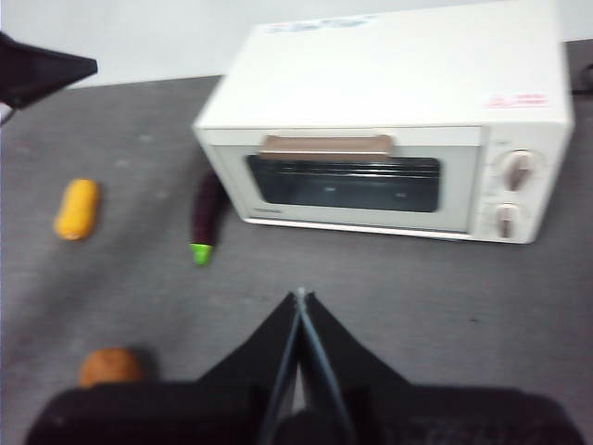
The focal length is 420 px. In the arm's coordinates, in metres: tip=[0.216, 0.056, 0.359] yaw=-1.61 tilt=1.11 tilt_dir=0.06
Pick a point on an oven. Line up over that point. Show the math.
Oven: at (389, 93)
Spot straight below the gripper: below the picture
Gap right in the picture ~ 0.062 m
Gap up in the picture ~ 0.313 m
Picture right, in the arm's axes = (cos(yaw), sin(yaw)) = (cos(-1.61), sin(-1.61)) = (-0.039, -0.999)
Picture up, in the arm's axes = (-sin(yaw), cos(yaw)) = (0.999, -0.039)
Move = gap right * picture right + gap up * picture up = 0.062 * (-0.039, -0.999) + 0.313 * (0.999, -0.039) = (0.310, -0.074) m
Target = tip + move = (0.216, 0.056) + (0.310, -0.074) = (0.526, -0.018) m
Length of the move = sqrt(0.310**2 + (-0.074)**2) = 0.319 m
Lined up before moving (within 0.02 m)? 0.319 >= 0.02, so no
